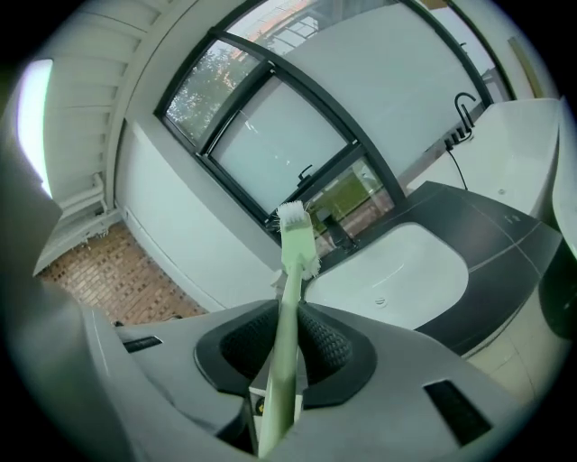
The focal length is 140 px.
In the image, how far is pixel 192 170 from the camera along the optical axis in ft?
3.29

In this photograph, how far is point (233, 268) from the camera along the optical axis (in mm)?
1174

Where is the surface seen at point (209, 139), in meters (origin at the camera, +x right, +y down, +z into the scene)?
(-0.717, -0.847, 1.006)

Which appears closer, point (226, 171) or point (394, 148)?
point (394, 148)

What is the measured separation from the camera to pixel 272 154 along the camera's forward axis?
42.46 inches

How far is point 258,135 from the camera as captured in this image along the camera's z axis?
3.359ft

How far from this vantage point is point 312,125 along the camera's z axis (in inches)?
36.62

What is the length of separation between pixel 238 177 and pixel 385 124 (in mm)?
1389

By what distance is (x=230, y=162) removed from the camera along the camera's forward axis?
1159mm

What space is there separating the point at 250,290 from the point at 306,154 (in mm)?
1359

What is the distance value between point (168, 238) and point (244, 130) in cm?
136.5

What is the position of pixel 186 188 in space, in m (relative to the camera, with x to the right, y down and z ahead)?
(-0.795, -0.341, 0.893)

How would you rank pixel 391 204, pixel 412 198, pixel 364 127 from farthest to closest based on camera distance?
pixel 391 204
pixel 364 127
pixel 412 198

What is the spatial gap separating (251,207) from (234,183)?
0.928ft

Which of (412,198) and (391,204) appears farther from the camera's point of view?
(391,204)

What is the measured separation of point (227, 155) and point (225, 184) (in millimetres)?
281

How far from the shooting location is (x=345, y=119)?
0.79 m

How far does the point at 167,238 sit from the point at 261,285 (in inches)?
45.94

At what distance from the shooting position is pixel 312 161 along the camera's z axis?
105.5 centimetres

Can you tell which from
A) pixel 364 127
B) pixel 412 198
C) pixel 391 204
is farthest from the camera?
pixel 391 204

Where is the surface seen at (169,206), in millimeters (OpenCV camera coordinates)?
(-1079, -235, 1007)

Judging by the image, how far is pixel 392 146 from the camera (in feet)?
2.87

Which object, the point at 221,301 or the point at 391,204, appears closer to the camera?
the point at 391,204
